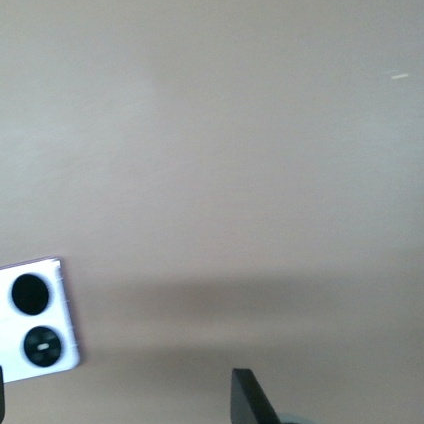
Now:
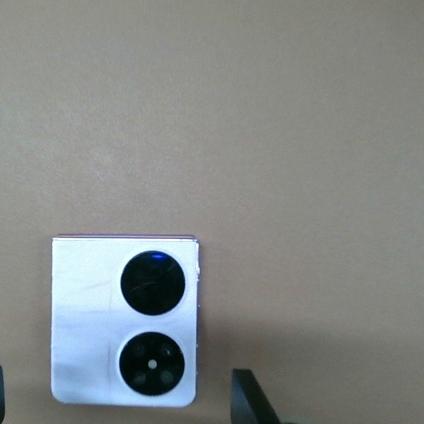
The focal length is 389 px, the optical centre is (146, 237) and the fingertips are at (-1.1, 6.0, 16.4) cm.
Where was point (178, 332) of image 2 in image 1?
[54, 322]
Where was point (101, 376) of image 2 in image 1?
[14, 362]
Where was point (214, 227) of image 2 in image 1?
[68, 245]
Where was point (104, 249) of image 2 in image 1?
out of view
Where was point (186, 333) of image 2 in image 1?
[60, 321]
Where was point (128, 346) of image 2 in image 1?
[26, 339]
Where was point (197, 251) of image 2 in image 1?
[57, 264]
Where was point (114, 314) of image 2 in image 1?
[11, 320]
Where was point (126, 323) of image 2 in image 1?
[20, 324]
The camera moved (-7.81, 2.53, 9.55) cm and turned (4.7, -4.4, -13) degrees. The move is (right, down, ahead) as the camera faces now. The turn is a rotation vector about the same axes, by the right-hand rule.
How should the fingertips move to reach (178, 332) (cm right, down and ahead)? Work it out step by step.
Same point in image 1: (54, 322)
Lens distortion: small
With the camera's turn undone = (54, 322) rotated by (-4.7, 4.4, 13) degrees = (63, 334)
Parallax in x = 63 - 178 = -115 px
Pixels from centre = 63 - 146 = -83 px
Depth = (focal length * move right - pixels from centre * move ahead) / parallax = (389 * (-7.81) - (-83) * 9.55) / (-115) = (-3038.09 - (-792.65)) / (-115) = -2245.44 / (-115) = 19.5 cm
Right of the camera = (x - centre x) * depth / focal length = (178 - 146) * 19.5 / 389 = 1.6 cm
Down from the camera = (y - centre y) * depth / focal length = (332 - 237) * 19.5 / 389 = 4.8 cm
Offset = (right, down, depth) - fingertips = (1.6, 4.8, 19.5) - (-1.1, 6.0, 16.4) = (2.7, -1.2, 3.1) cm
Between the fingers? no
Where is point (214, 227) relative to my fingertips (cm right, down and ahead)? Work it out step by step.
Same point in image 1: (68, 245)
Lens distortion: small
With the camera's turn undone = (68, 245) rotated by (-4.7, 4.4, 13) degrees = (95, 262)
Parallax in x = 95 - 214 = -119 px
Pixels from centre = 95 - 146 = -51 px
Depth = (focal length * move right - pixels from centre * move ahead) / parallax = (389 * (-7.81) - (-51) * 9.55) / (-119) = (-3038.09 - (-487.05)) / (-119) = -2551.04 / (-119) = 21.4 cm
Right of the camera = (x - centre x) * depth / focal length = (214 - 146) * 21.4 / 389 = 3.7 cm
Down from the camera = (y - centre y) * depth / focal length = (227 - 237) * 21.4 / 389 = -0.6 cm
Offset = (right, down, depth) - fingertips = (3.7, -0.6, 21.4) - (-1.1, 6.0, 16.4) = (4.8, -6.6, 5.0) cm
Between the fingers? no
